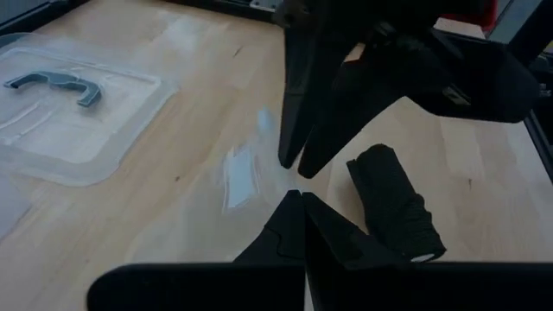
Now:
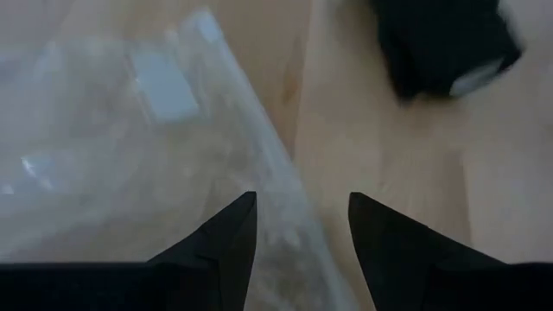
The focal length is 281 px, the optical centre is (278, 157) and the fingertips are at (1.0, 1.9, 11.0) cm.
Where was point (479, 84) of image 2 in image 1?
[424, 261]
